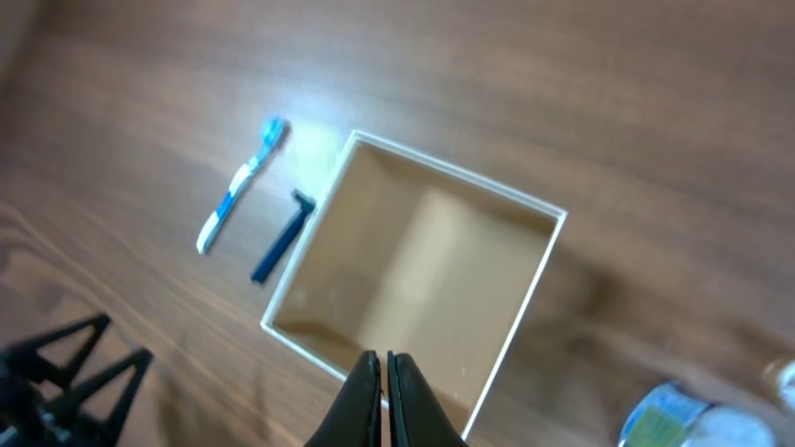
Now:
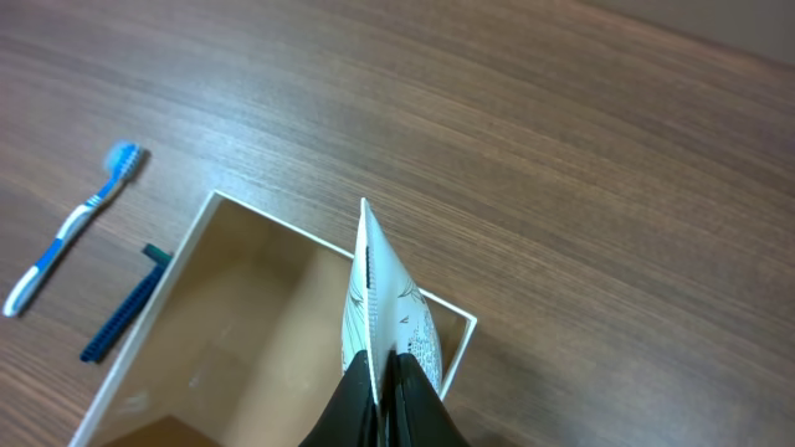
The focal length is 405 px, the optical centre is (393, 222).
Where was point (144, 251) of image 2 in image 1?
[294, 195]
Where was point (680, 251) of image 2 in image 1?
[770, 172]
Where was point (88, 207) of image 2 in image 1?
[249, 166]
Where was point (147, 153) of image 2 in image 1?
[288, 124]
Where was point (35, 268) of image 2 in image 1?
[215, 216]
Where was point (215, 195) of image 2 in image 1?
[355, 137]
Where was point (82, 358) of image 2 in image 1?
[251, 280]
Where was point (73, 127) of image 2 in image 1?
[234, 109]
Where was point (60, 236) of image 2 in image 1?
[231, 189]
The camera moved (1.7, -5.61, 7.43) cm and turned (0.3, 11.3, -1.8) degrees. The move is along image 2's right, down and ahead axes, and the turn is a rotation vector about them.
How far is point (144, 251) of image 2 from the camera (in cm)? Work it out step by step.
In image 1: (294, 195)
Lens distortion: small
Without the rotation = (294, 195) rotated by (-0.3, -11.3, 1.8) degrees = (205, 191)
Parallax in x = 205 - 144 = 61 px
Pixels from centre = 205 - 393 = -188 px
Depth = (focal length * move right - pixels from centre * move ahead) / parallax = (405 * 1.7 - (-188) * 7.43) / 61 = (688.5 - (-1396.84)) / 61 = 2085.34 / 61 = 34.2 cm
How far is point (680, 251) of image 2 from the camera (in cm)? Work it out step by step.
In image 1: (770, 172)
Lens distortion: small
Without the rotation = (770, 172) rotated by (-0.3, -11.3, 1.8) degrees = (644, 190)
Parallax in y = 190 - 251 = -61 px
Pixels from centre = 190 - 222 = -32 px
Depth = (focal length * move down - pixels from centre * move ahead) / parallax = (405 * (-5.61) - (-32) * 7.43) / (-61) = (-2272.05 - (-237.76)) / (-61) = -2034.29 / (-61) = 33.3 cm
